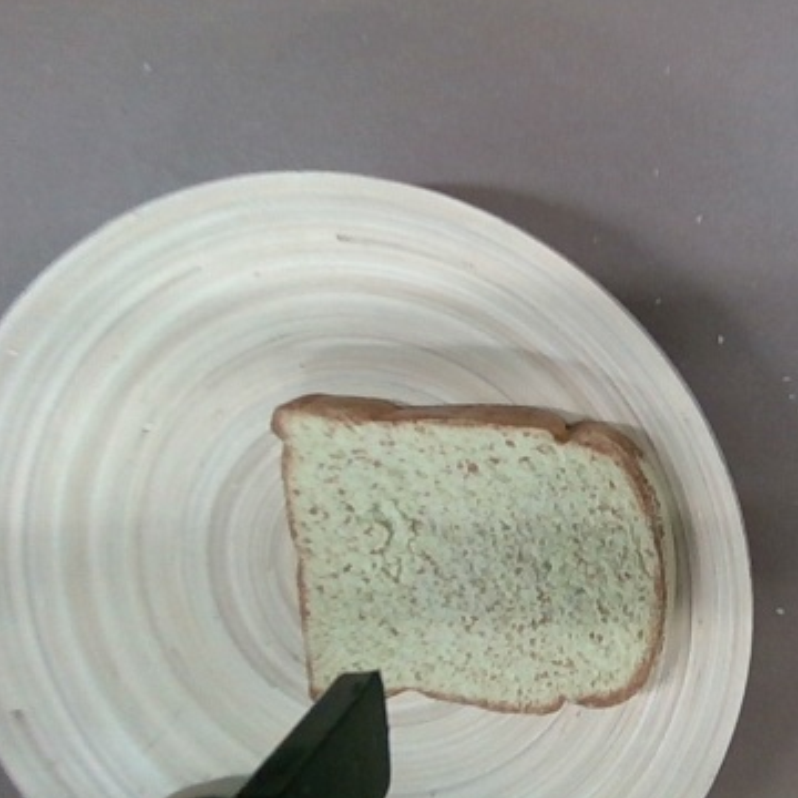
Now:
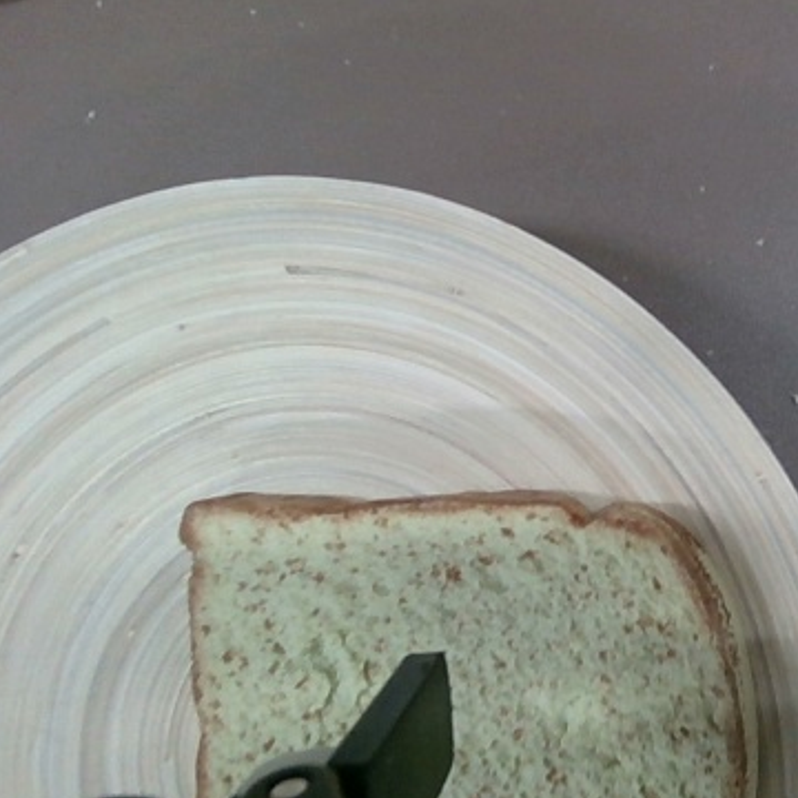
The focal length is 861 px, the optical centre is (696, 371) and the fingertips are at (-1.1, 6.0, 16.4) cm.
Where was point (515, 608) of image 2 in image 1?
[516, 493]
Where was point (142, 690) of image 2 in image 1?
[247, 523]
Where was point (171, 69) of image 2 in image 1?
[213, 32]
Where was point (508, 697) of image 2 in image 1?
[511, 547]
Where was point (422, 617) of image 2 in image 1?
[451, 494]
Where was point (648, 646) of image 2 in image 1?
[604, 522]
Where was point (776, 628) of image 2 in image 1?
[691, 511]
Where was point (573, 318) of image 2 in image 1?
[555, 293]
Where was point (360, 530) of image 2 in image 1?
[404, 434]
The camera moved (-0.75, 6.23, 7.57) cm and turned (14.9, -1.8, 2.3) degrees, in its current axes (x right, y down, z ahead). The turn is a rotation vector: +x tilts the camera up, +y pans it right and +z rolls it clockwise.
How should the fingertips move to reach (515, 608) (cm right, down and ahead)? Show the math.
Match in image 1: (516, 493)
Lens distortion: small
With the camera's turn undone = (516, 493) rotated by (-14.9, 1.8, -2.3) degrees = (542, 742)
Shift in y = 742 - 608 = 134 px
Pixels from centre = 742 - 371 = 371 px
Depth = (focal length * move down - pixels from centre * move ahead) / shift = (861 * 6.23 - 371 * 7.57) / 134 = (5364.03 - 2808.47) / 134 = 2555.56 / 134 = 19.1 cm
Right of the camera = (x - centre x) * depth / focal length = (515 - 696) * 19.1 / 861 = -4.0 cm
Down from the camera = (y - centre y) * depth / focal length = (608 - 371) * 19.1 / 861 = 5.3 cm
Offset = (right, down, depth) - fingertips = (-4.0, 5.3, 19.1) - (-1.1, 6.0, 16.4) = (-2.9, -0.7, 2.7) cm
Between the fingers? no
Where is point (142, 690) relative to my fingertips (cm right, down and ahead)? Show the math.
Match in image 1: (247, 523)
Lens distortion: small
With the camera's turn undone = (247, 523) rotated by (-14.9, 1.8, -2.3) degrees = (255, 786)
Shift in x = 255 - 142 = 113 px
Pixels from centre = 255 - 696 = -441 px
Depth = (focal length * move right - pixels from centre * move ahead) / shift = (861 * (-0.75) - (-441) * 7.57) / 113 = (-645.75 - (-3338.37)) / 113 = 2692.62 / 113 = 23.8 cm
Right of the camera ~ -15.5 cm
Down from the camera ~ 8.9 cm
Offset = (right, down, depth) - fingertips = (-15.5, 8.9, 23.8) - (-1.1, 6.0, 16.4) = (-14.4, 2.9, 7.4) cm
Between the fingers? no
